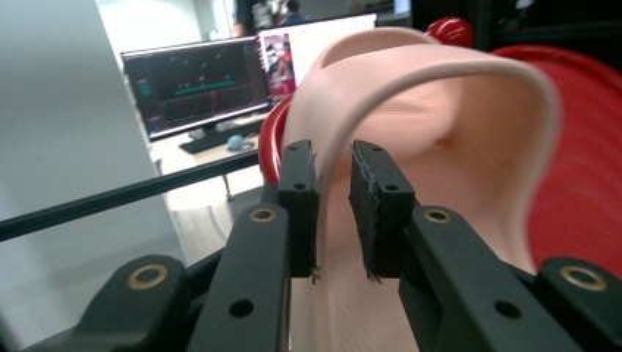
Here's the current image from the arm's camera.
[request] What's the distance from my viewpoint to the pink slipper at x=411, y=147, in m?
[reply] Approximately 0.19 metres
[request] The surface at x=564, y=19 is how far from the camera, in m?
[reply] Approximately 1.09 metres
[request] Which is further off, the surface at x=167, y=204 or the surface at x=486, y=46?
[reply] The surface at x=167, y=204
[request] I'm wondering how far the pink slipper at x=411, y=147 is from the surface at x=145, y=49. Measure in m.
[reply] Approximately 1.37 metres
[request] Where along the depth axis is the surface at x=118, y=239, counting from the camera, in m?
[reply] Approximately 1.41 metres
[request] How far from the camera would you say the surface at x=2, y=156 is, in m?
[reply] Approximately 1.13 metres
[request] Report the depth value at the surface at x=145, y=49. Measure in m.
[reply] Approximately 1.25 metres
